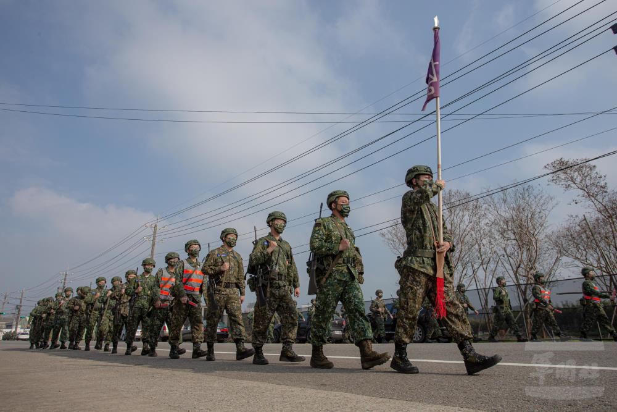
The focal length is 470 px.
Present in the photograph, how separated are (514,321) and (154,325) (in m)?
10.7

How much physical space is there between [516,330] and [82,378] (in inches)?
504

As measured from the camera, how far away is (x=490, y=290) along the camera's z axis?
17.2 meters

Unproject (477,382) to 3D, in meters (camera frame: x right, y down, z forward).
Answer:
(1.44, 1.51, 3.99)

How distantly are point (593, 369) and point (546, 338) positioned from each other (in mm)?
11779

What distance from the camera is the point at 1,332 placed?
6706 centimetres

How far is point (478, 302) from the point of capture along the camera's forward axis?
17031 millimetres

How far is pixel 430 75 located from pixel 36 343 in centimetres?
1880

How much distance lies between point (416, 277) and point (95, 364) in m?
5.67

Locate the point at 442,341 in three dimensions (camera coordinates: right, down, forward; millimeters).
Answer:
(4315, 4385, 15078)

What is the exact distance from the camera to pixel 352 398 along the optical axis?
3350 mm

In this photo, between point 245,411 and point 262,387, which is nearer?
point 245,411

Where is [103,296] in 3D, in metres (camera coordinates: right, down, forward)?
(-6.67, 2.93, 15.17)

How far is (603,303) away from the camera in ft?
45.2

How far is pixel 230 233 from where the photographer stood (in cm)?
854

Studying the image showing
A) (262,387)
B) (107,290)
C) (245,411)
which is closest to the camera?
(245,411)

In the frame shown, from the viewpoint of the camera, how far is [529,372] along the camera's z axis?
14.7 ft

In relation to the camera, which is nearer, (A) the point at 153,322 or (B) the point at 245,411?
(B) the point at 245,411

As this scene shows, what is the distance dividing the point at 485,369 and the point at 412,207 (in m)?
1.82

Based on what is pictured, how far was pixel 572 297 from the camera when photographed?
14477 mm

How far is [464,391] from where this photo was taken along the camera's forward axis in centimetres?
357

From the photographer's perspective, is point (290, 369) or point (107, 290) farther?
point (107, 290)

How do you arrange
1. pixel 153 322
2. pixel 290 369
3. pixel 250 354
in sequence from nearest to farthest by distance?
pixel 290 369
pixel 250 354
pixel 153 322
